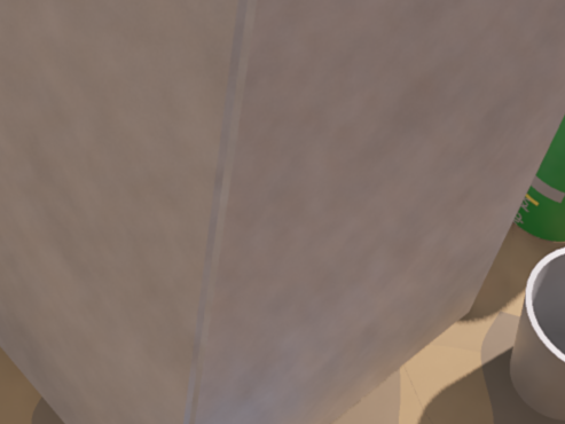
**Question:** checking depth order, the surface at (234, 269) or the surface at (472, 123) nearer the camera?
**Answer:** the surface at (234, 269)

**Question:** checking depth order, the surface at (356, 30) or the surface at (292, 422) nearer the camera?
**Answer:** the surface at (356, 30)

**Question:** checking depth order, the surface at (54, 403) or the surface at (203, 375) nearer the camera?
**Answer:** the surface at (203, 375)

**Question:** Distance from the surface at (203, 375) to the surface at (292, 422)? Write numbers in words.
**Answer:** one hundred fifty-four millimetres

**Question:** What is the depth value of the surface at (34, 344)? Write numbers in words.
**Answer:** six hundred twelve millimetres

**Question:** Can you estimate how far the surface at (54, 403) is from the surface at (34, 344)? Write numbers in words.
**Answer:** forty-seven millimetres

